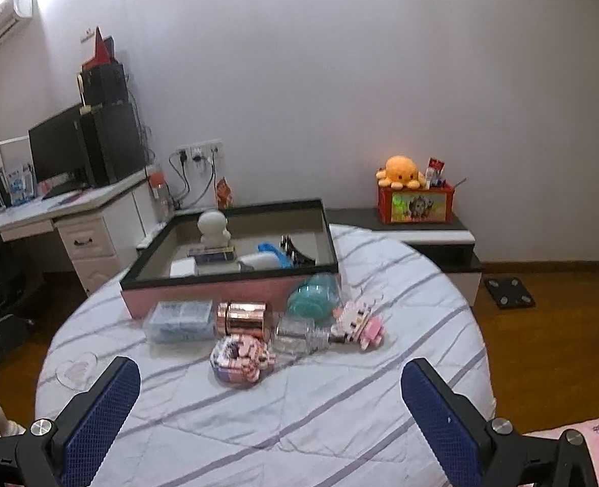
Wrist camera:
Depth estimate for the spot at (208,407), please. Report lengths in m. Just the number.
0.247
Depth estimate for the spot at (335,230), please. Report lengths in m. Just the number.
0.564
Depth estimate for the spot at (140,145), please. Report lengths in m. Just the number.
1.392
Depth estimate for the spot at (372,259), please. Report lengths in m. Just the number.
0.456
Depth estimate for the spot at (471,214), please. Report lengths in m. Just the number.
1.480
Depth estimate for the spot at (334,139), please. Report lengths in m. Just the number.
1.399
